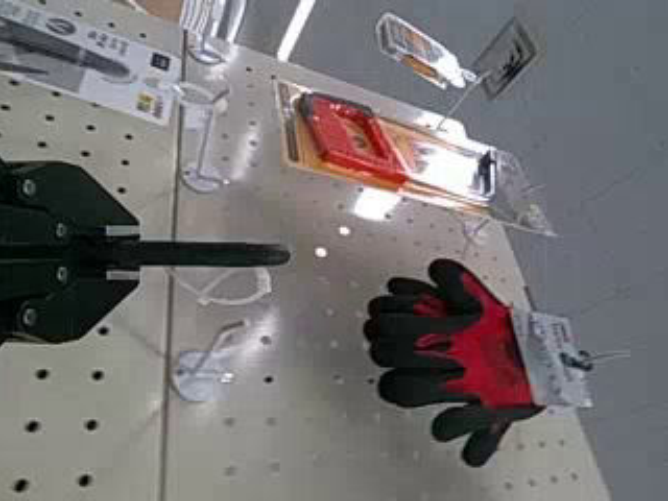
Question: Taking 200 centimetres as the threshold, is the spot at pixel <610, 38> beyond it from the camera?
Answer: Nope

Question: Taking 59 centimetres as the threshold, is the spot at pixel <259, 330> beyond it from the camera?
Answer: Nope

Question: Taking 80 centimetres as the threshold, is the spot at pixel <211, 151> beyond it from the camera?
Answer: Nope

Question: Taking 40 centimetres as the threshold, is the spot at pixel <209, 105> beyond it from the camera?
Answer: Nope

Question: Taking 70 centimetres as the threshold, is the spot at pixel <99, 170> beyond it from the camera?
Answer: Nope

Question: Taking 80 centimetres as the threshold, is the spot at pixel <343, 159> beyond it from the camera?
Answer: Nope

